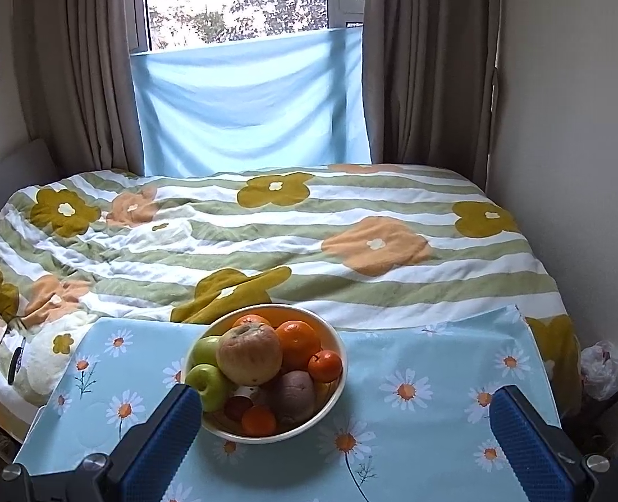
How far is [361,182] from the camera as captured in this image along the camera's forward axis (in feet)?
3.95

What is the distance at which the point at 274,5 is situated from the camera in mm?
1274

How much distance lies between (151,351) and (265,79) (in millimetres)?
1353

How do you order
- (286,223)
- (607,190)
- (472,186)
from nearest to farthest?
(607,190) → (286,223) → (472,186)

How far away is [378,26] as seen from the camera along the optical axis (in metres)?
1.14

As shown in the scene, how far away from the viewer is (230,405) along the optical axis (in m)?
0.34

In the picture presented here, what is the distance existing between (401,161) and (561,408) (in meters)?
1.20

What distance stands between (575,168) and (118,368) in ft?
3.90

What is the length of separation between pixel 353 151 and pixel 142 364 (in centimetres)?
143.1

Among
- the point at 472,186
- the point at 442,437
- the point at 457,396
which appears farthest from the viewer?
the point at 472,186

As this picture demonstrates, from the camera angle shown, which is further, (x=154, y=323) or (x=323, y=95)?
(x=323, y=95)

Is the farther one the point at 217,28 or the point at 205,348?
the point at 217,28

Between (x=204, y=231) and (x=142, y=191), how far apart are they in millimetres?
492

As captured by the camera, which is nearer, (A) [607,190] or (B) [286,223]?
(A) [607,190]

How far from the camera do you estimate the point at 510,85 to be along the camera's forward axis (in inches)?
42.20

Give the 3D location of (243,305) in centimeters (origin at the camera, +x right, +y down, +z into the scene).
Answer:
(-14.6, 11.7, 74.9)

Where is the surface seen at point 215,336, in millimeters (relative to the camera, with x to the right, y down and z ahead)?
(-126, 109, 435)

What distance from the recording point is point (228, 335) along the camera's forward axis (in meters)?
0.35

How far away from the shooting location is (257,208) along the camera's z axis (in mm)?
1124

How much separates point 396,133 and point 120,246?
3.970 ft

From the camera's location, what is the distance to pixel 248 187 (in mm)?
1239

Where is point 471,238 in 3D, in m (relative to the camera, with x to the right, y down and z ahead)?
(0.460, -0.045, 0.909)

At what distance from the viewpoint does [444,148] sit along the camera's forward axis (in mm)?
1417
